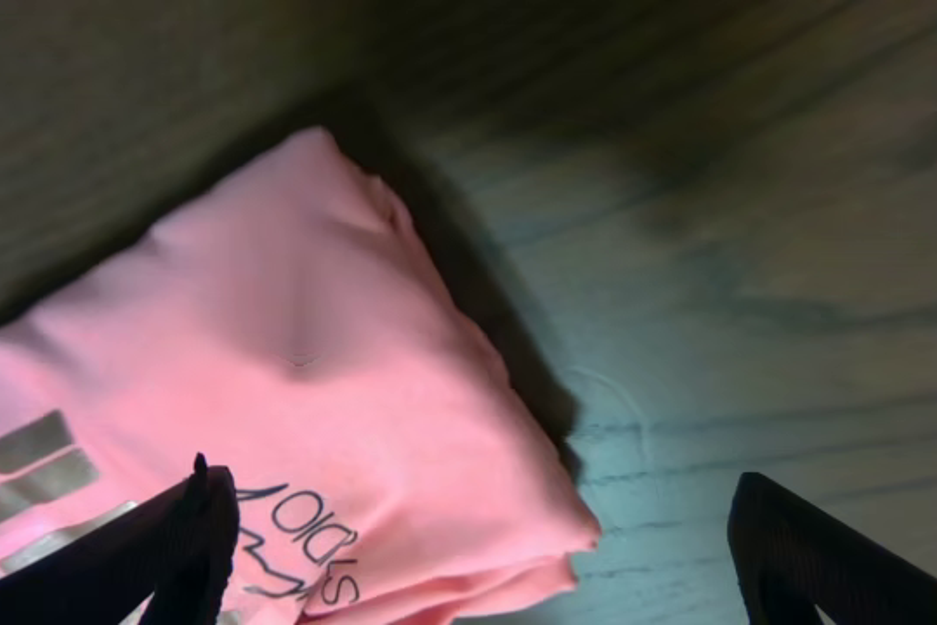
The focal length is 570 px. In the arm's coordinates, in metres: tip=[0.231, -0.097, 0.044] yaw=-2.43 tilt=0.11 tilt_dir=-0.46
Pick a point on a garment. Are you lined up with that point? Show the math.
Garment: at (262, 344)
Where the gripper would land: (487, 437)
Gap right in the image ≈ -0.042 m
Gap up in the image ≈ 0.023 m
Image right, in the arm's axes = (cos(yaw), sin(yaw)) = (cos(-2.43), sin(-2.43)) = (-0.757, -0.653)
Image up, in the arm's axes = (-sin(yaw), cos(yaw)) = (0.653, -0.757)
Move = gap right × image right + gap up × image up = -0.042 × (-0.757, -0.653) + 0.023 × (0.653, -0.757) = (0.047, 0.010) m
Target = tip + move = (0.231, -0.097) + (0.047, 0.010) = (0.278, -0.087) m
Length of the move = √(0.047² + 0.010²) = 0.048 m
Lined up (within 0.02 m)? 0.048 ≥ 0.02, so no
